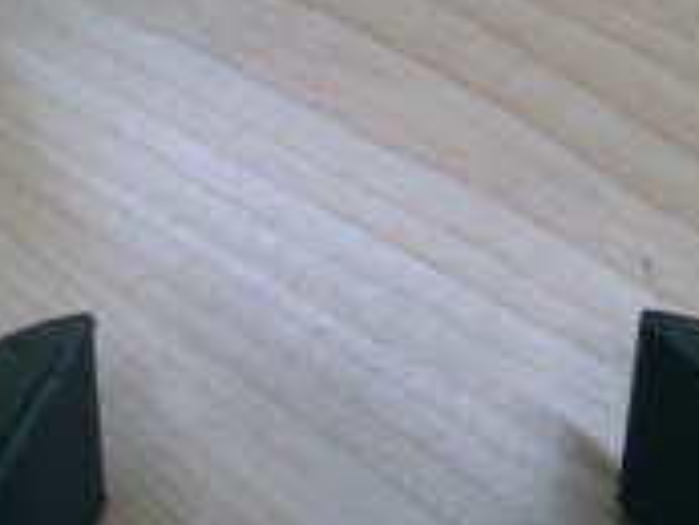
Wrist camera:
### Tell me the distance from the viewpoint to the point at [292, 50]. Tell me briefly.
145 millimetres.

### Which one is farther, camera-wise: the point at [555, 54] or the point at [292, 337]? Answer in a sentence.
The point at [555, 54] is farther.

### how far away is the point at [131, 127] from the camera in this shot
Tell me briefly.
Looks like 134 millimetres.

